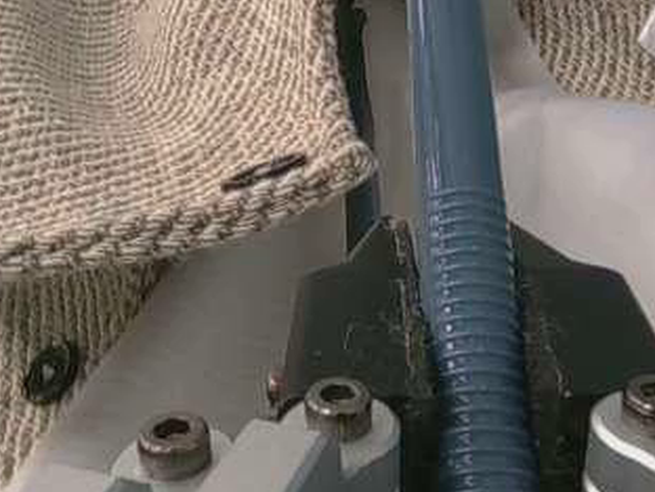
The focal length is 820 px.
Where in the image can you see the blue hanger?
(456, 226)

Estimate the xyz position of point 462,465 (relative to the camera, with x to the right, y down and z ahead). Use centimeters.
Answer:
(2.3, 3.7, 13.5)

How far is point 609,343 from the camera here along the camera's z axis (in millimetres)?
137

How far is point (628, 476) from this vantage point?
0.114m

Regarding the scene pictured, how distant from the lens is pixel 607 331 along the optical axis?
14.0 centimetres

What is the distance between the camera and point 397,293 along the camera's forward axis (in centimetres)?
15.3

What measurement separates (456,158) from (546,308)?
4.0cm

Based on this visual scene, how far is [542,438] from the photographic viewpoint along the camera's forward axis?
0.436 feet

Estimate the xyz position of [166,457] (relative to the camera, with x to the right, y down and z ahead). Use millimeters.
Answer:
(-22, 29, 114)

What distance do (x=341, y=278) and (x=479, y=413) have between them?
0.037 metres

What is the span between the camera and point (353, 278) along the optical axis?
157mm

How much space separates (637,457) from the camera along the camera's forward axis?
0.112 m

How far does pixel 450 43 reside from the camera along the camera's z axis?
0.187 meters
